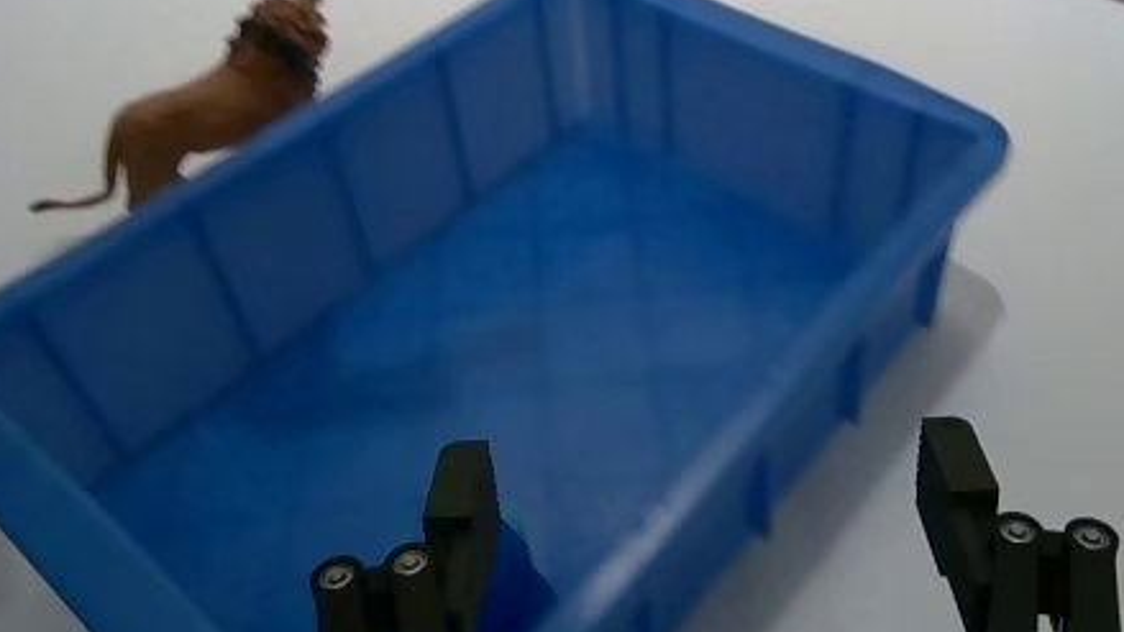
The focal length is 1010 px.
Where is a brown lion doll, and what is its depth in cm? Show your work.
Location: (195, 121)
Opposite edges: (88, 206), (323, 20)
Span in the image = √((323 − 88)² + (206 − 20)²) = 300 px
Real span ≈ 10.7 cm
Distance from the camera = focal length × real span / span in the image = 1010 × 10.7 / 300 = 36.0 cm
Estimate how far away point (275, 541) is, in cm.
27.6
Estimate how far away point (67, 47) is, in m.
0.46
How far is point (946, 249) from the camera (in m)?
0.31
